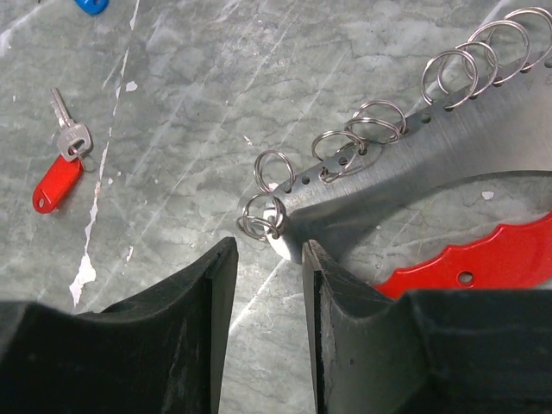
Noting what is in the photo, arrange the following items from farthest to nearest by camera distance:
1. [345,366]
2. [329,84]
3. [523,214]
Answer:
[329,84] > [523,214] > [345,366]

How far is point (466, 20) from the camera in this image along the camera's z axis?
0.144m

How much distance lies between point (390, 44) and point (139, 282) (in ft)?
0.633

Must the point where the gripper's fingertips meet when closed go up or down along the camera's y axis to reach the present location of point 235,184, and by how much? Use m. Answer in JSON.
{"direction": "up", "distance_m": 0.028}

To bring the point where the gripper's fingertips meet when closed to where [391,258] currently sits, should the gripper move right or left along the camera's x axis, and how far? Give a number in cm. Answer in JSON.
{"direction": "right", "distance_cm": 5.4}

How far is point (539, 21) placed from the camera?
0.136 metres

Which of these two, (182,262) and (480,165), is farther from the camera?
(182,262)

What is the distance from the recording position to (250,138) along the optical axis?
0.180m

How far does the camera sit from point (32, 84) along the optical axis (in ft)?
0.764

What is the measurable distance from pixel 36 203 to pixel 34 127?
0.177 ft

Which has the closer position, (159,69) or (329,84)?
(329,84)

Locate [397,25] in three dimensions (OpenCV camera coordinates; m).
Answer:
(0.052, -0.082, 0.154)

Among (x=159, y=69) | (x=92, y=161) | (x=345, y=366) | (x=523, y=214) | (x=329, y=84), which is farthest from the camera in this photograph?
(x=92, y=161)

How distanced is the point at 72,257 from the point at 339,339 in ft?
0.730

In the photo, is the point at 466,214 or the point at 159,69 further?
the point at 159,69

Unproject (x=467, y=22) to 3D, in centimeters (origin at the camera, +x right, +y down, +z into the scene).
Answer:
(7.9, -7.8, 14.4)

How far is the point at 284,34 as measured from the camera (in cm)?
17.1

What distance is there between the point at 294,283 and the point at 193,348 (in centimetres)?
10.1

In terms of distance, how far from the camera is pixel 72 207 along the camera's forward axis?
0.226m

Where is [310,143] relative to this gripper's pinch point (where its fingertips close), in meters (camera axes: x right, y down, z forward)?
(0.017, -0.047, 0.020)

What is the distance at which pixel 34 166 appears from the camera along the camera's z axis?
0.776 feet

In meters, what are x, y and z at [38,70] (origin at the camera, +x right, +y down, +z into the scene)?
(-0.168, -0.092, 0.230)

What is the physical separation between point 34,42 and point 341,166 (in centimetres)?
22.9

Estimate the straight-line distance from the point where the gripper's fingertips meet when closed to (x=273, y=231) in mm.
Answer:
28

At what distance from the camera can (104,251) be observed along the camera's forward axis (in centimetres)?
21.8

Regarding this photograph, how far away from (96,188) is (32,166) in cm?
6.2

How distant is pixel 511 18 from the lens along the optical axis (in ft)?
0.456
